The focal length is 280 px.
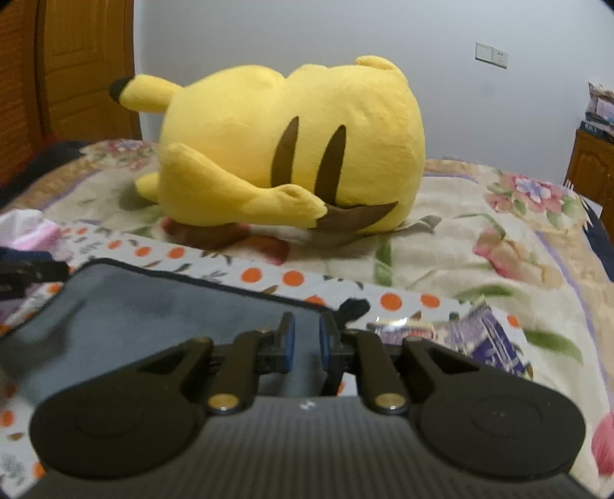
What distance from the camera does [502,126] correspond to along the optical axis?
3.425 feet

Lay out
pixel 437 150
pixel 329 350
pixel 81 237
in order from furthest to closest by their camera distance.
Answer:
pixel 437 150
pixel 81 237
pixel 329 350

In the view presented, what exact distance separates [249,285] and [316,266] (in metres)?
0.100

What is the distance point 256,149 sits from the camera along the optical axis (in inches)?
12.46

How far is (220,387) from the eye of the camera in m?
0.060

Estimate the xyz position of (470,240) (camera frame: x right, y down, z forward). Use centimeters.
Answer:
(23.8, -1.7, 37.1)

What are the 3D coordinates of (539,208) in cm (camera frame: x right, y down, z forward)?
(50.5, -9.3, 46.4)

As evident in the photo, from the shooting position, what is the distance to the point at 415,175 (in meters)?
0.311

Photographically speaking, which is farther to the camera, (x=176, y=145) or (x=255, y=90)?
(x=255, y=90)

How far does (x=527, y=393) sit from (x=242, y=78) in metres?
0.410

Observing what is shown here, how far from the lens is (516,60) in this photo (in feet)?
2.725

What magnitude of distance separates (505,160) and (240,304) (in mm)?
1472

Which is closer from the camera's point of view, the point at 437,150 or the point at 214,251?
the point at 214,251

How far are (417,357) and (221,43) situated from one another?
1.608m

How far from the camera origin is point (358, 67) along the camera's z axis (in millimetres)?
307

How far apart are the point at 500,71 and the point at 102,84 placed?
6.737ft

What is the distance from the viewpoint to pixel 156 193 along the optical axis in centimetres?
43.5

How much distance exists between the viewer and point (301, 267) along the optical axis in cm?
33.6

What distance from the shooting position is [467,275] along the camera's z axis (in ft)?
1.009

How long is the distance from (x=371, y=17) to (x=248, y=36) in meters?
0.603

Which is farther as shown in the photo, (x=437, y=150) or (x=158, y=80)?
(x=437, y=150)

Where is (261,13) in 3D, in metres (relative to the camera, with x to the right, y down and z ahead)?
(-0.232, -1.161, 1.012)

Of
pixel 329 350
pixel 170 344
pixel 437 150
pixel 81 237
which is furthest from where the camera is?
pixel 437 150
